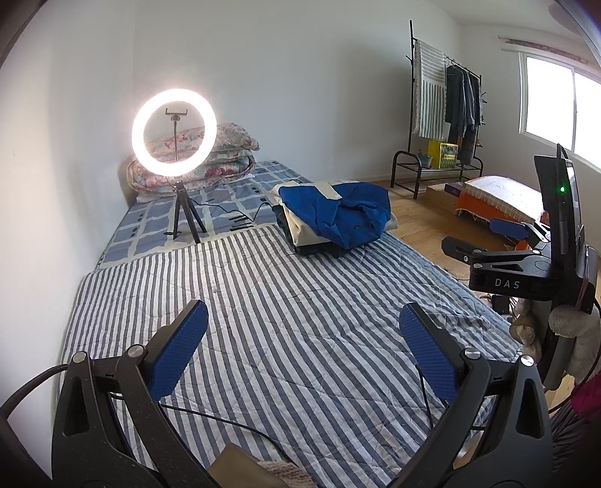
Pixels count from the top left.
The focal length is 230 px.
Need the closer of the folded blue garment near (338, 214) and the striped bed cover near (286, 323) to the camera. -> The striped bed cover is closest.
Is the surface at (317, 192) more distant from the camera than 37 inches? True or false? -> false
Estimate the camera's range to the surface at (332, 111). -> Roughly 64.7 inches from the viewpoint.
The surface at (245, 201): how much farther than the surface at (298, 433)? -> Roughly 29.6 inches.
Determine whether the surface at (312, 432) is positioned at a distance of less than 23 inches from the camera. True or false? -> true
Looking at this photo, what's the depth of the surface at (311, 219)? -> About 23.2 inches from the camera.
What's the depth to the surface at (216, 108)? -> About 51.4 inches.
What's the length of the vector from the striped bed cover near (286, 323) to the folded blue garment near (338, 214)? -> Roughly 12.7 inches in a straight line.
